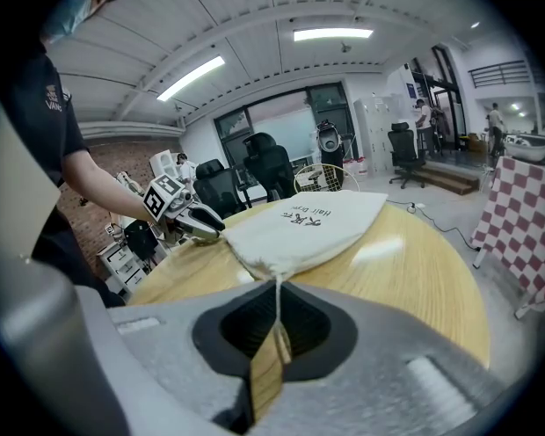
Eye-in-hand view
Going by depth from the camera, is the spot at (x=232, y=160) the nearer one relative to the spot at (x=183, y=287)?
no

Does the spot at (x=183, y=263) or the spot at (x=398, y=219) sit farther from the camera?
The spot at (x=183, y=263), it's more distant.

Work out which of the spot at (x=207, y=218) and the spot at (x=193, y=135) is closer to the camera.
The nearer one is the spot at (x=207, y=218).

